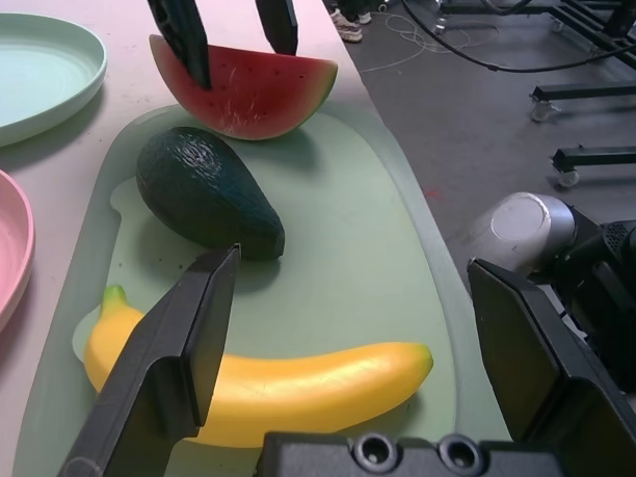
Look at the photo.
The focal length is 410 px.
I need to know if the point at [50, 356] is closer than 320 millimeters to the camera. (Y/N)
Y.
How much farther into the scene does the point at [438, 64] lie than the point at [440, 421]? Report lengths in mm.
1976 millimeters.
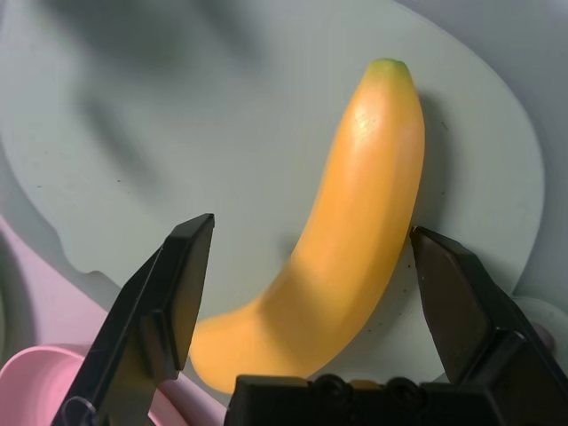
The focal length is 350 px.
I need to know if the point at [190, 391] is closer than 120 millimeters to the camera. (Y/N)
N.
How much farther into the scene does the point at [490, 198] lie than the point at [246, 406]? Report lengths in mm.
59 millimeters.
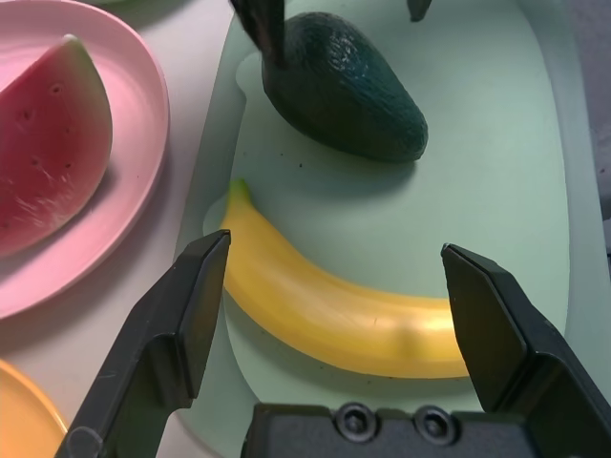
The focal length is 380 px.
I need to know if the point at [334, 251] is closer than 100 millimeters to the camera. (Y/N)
N.
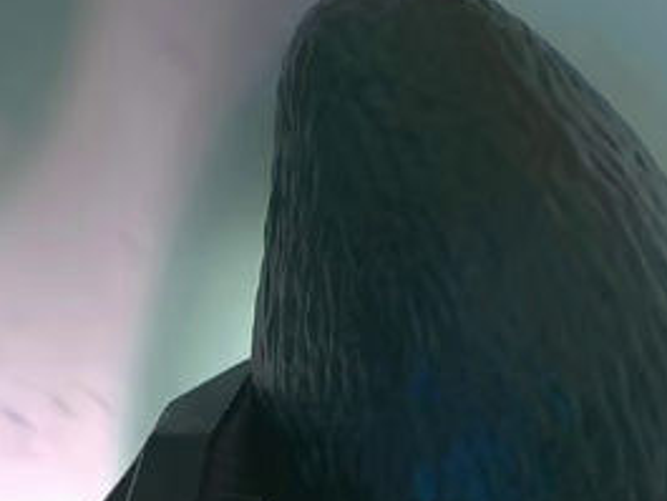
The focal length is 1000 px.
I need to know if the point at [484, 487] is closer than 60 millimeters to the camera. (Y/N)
N.
